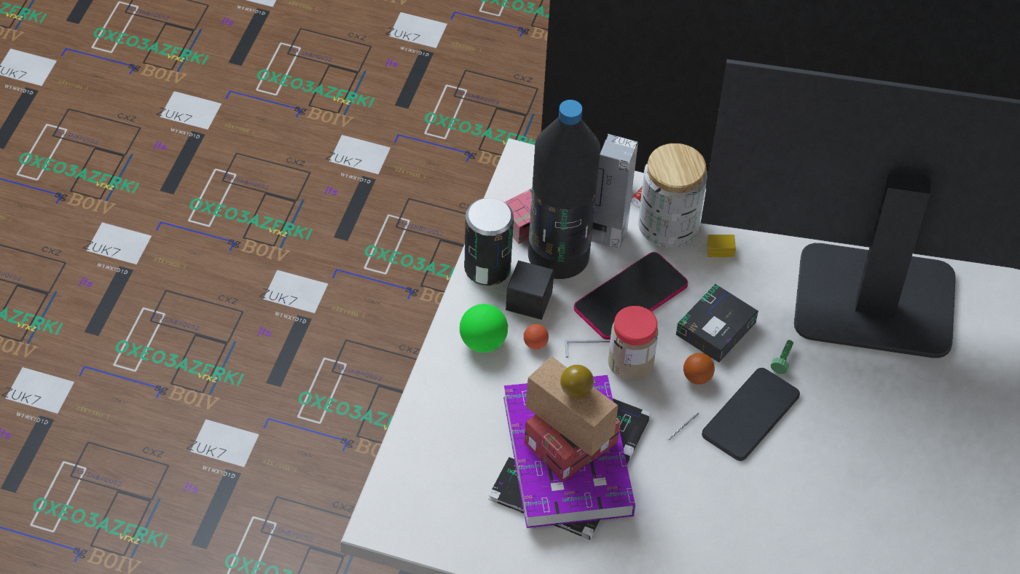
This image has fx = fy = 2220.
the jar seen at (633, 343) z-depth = 2.95m
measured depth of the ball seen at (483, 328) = 2.99m
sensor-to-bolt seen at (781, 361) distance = 3.02m
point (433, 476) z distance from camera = 2.92m
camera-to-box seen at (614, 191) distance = 3.07m
